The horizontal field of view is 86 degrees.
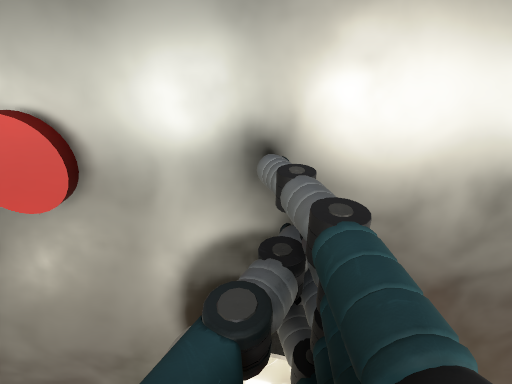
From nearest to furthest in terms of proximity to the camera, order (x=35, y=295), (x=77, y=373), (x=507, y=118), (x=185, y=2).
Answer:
(x=185, y=2) < (x=507, y=118) < (x=35, y=295) < (x=77, y=373)

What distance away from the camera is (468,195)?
0.150 meters

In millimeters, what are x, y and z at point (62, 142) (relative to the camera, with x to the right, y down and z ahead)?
(-95, -24, 134)

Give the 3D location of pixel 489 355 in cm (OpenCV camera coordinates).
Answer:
(18.1, 12.7, 21.3)

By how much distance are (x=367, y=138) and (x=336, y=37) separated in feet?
0.159

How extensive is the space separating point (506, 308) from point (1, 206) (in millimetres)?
318

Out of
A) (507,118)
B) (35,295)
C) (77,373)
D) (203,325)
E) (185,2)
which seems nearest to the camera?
(203,325)

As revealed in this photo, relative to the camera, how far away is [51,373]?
223 mm

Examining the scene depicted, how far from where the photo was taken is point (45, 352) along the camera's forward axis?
0.211 metres

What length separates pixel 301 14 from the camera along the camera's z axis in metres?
0.113

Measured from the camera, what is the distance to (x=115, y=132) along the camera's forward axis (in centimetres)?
13.5

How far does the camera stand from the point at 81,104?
0.129 metres

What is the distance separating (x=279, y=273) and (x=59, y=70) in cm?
13.0

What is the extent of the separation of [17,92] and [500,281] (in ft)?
0.961

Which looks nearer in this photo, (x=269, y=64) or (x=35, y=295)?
(x=269, y=64)

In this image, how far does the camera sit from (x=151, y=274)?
0.176 m

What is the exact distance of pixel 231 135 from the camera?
135 millimetres

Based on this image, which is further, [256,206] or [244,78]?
[256,206]

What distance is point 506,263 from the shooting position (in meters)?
0.172

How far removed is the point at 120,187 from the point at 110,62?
6.2 cm

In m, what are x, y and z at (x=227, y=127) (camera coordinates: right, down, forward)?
(-0.014, -0.031, 0.133)

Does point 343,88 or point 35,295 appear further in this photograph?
point 35,295

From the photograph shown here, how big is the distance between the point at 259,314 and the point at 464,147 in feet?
0.430
